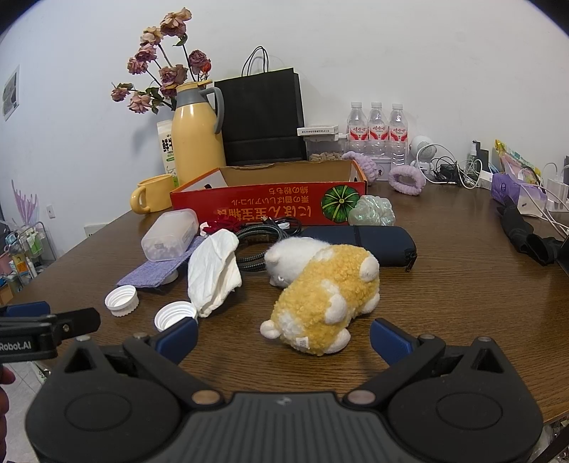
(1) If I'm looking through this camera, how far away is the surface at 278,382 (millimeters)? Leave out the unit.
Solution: 174
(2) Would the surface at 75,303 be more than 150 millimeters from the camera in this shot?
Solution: yep
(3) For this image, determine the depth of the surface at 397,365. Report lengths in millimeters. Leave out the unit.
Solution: 70
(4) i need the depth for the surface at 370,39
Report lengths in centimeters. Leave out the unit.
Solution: 58.1
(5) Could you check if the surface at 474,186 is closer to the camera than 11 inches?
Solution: nope
